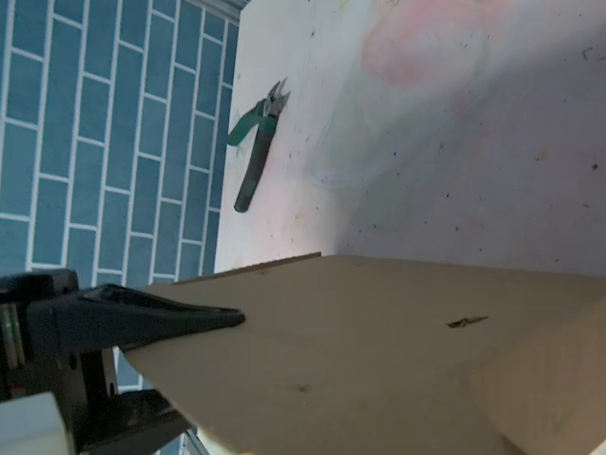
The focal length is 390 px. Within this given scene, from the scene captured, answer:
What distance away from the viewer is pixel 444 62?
1.047 feet

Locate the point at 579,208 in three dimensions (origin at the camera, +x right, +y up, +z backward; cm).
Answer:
(16.0, 1.1, -20.7)

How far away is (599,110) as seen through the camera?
207 mm

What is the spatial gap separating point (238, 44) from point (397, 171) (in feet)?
1.691

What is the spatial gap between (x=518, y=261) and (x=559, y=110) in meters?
0.089

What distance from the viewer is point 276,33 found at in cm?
62.1

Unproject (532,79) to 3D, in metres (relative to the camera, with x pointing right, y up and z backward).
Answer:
(0.150, 0.089, -0.248)

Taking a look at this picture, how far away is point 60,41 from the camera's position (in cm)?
69.5

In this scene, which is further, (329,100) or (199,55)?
(199,55)

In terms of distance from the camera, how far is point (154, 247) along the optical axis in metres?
0.750

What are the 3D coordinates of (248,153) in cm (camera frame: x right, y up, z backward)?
(-8.0, 10.5, -65.8)

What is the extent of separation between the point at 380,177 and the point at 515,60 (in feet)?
0.462

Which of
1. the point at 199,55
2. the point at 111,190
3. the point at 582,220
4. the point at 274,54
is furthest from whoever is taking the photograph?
the point at 199,55

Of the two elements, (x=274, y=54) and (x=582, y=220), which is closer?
(x=582, y=220)

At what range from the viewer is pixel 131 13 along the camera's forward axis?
29.12 inches

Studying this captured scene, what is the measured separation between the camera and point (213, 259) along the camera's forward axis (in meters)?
0.801

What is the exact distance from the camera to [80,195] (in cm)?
69.9

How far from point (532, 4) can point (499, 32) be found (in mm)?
24

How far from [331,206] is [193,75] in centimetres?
47.3

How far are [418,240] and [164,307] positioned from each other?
20.1 centimetres

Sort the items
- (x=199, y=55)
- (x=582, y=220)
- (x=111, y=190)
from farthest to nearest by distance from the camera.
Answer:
(x=199, y=55) → (x=111, y=190) → (x=582, y=220)

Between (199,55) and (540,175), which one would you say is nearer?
(540,175)

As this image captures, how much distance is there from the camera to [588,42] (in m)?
0.220
